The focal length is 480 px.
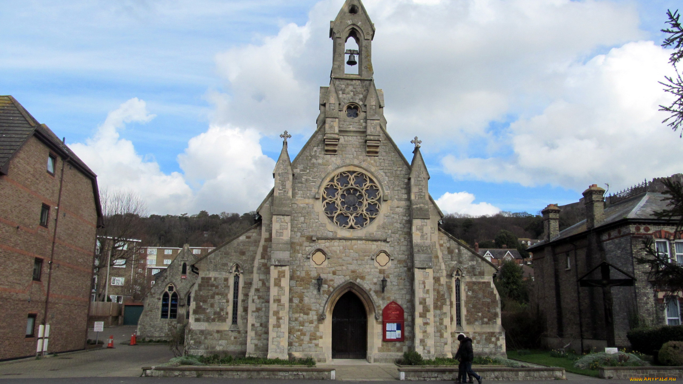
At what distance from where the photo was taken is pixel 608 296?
17578 millimetres

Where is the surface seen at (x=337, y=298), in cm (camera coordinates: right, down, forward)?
(-15, 437, 1978)

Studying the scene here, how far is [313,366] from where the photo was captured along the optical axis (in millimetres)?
16688

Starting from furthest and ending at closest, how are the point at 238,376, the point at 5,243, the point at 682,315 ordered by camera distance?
the point at 682,315 > the point at 5,243 > the point at 238,376

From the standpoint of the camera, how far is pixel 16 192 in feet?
64.3

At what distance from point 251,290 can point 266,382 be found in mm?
5851

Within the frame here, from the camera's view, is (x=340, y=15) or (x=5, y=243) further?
(x=340, y=15)

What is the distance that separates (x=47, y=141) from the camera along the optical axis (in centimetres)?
2184

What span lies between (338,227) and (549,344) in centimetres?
1683

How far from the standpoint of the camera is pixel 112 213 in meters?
42.6

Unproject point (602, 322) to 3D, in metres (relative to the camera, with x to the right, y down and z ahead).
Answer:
(12.95, 6.48, 23.97)

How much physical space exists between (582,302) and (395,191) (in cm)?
1298

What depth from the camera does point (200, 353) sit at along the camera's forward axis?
19.2 meters

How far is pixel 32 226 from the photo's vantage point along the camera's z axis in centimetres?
2094

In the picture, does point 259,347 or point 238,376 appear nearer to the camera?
point 238,376

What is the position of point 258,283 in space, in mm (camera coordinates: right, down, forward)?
(-3395, 3729, 19766)

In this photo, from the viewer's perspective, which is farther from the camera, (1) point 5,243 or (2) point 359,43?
(2) point 359,43

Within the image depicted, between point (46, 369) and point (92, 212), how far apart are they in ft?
39.3

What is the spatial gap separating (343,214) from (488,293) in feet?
23.5

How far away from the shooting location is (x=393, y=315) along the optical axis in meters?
19.6

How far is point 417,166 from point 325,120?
14.7 feet

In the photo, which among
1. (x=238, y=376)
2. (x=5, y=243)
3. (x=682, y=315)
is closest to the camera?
(x=238, y=376)

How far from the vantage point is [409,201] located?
20.9m
